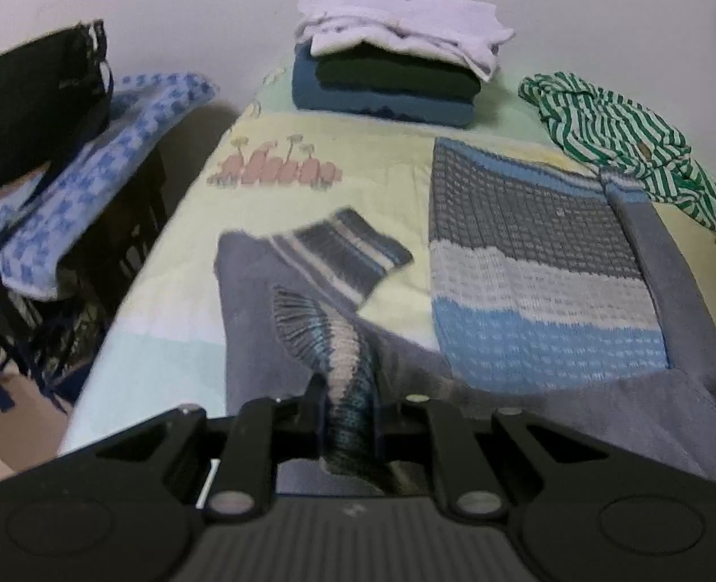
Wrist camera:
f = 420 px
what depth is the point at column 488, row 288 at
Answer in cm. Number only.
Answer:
31
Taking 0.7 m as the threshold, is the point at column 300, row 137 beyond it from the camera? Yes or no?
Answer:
no
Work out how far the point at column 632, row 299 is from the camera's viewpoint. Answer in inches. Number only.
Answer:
13
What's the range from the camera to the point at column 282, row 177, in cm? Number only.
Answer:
40
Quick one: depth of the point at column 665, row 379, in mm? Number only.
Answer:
261
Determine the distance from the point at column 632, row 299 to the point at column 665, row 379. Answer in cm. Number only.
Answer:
9
